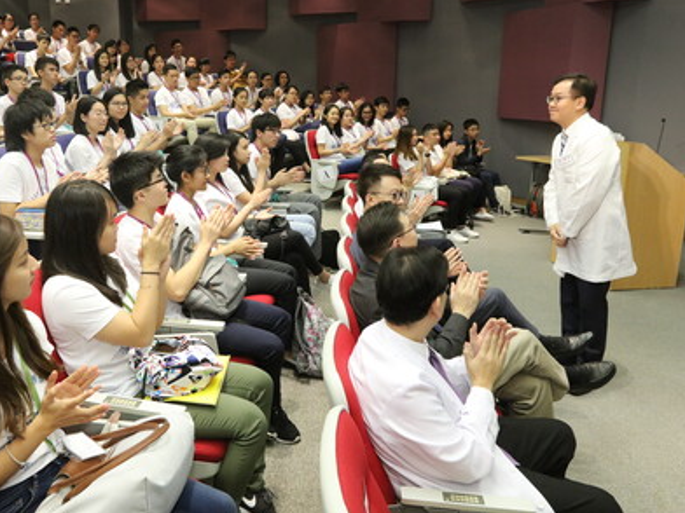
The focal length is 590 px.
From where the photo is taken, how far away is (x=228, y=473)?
6.14 ft

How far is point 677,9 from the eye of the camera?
6313 mm

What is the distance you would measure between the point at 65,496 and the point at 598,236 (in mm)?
2929

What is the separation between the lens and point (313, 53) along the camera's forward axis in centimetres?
1075

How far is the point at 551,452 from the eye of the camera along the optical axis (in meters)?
2.04

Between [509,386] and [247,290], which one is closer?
[509,386]

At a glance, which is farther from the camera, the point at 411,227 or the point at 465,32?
the point at 465,32

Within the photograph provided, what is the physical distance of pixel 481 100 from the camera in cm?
873

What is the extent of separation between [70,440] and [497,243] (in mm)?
5279

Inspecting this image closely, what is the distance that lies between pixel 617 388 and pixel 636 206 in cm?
189

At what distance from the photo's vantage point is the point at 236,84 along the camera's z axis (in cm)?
994

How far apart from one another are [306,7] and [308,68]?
115cm

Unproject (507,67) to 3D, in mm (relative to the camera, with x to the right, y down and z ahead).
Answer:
(2154, -2524, 8063)

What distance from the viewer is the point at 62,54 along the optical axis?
8.82m

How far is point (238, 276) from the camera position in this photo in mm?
2632

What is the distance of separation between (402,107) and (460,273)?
22.7 feet

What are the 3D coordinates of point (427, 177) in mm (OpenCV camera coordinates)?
(851, -830, 6252)

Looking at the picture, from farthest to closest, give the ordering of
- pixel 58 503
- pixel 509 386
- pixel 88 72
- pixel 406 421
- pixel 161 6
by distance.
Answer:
pixel 161 6, pixel 88 72, pixel 509 386, pixel 406 421, pixel 58 503

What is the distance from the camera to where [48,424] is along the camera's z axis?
1.30m

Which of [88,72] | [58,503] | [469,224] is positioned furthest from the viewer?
[88,72]

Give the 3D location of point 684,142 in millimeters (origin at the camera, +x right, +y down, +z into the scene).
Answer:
(3397, -1173, 6419)

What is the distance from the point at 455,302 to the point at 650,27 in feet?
18.8

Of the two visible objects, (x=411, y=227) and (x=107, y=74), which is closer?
(x=411, y=227)
